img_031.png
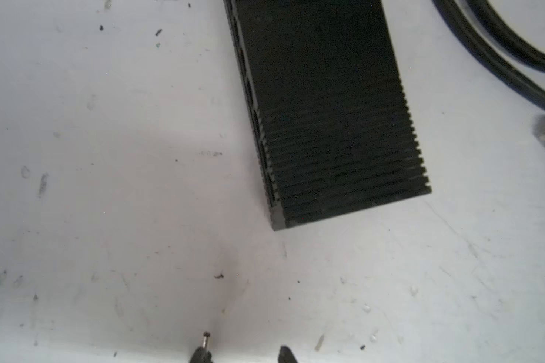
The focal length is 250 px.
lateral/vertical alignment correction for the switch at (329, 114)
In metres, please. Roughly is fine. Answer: 0.04 meters right and 0.08 meters up.
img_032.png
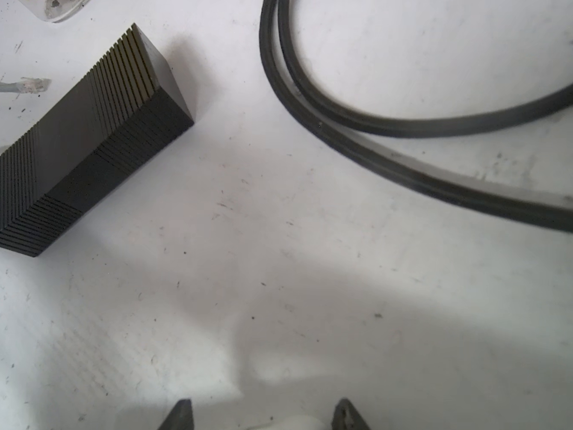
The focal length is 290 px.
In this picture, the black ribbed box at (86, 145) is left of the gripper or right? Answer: Left, I think.
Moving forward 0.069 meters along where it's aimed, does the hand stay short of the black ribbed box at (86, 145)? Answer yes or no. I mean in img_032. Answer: yes
